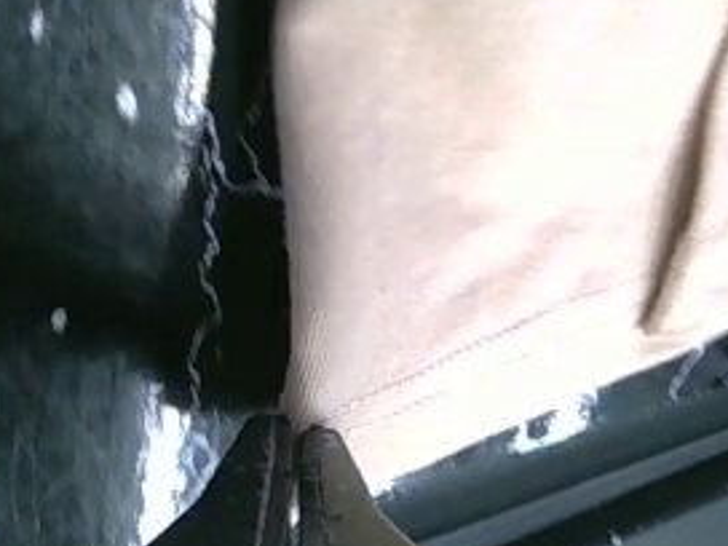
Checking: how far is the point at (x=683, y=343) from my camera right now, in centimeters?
Somewhere near 22.0 centimeters.
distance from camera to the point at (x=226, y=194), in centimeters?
Roughly 14.0 centimeters from the viewpoint.
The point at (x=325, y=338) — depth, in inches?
It's about 6.1 inches away.
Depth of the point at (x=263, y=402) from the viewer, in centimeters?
16.5 centimeters from the camera.
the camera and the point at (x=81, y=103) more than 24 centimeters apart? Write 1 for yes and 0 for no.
0
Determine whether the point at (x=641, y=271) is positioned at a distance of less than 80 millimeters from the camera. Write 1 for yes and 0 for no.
0
